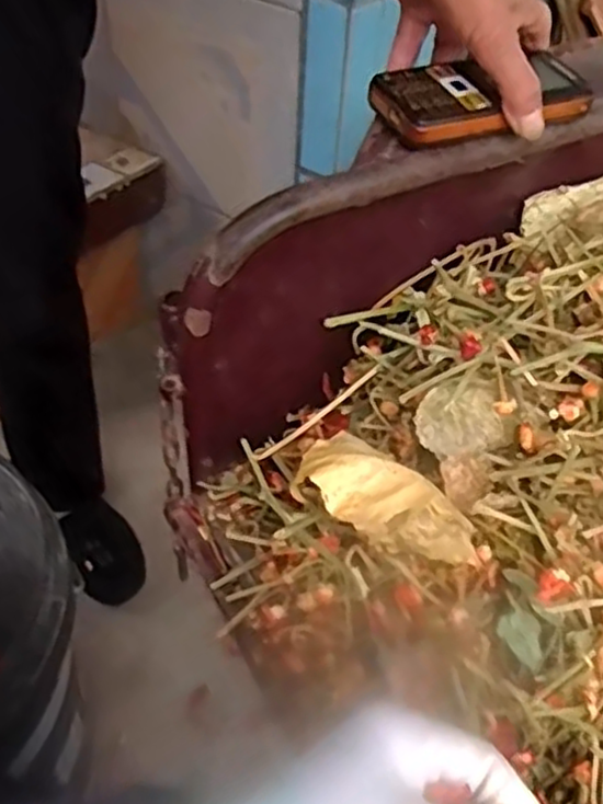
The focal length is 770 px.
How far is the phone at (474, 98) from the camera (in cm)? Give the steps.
Opposite edges: (376, 115), (584, 79)
True size across the view ~ 12.4 cm
Size in the image = sqrt((584 - 376)**2 + (115 - 79)**2) = 211 px
Depth = focal length * true size / size in the image = 770 * 12.4 / 211 = 45.3 cm
